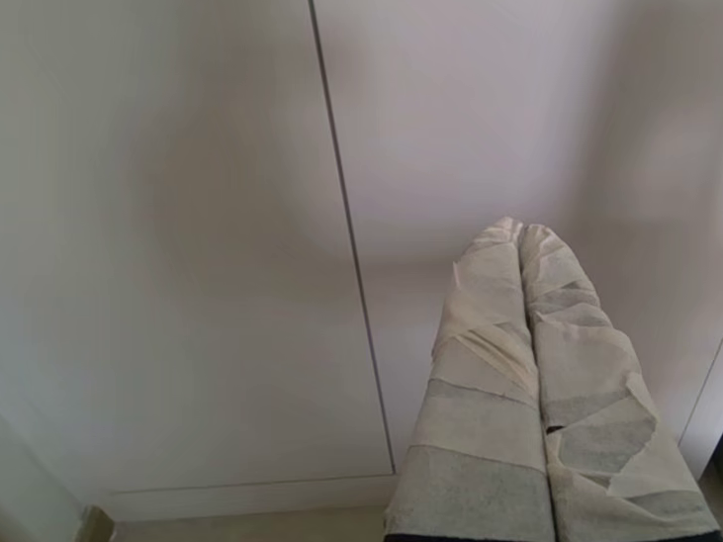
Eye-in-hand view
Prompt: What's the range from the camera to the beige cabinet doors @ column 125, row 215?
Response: 26.4 inches.

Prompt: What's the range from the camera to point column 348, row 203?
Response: 25.8 inches.

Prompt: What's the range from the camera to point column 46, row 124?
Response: 23.7 inches.

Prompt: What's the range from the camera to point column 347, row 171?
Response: 24.8 inches.

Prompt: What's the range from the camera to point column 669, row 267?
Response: 27.7 inches.

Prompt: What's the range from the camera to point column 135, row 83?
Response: 22.6 inches.

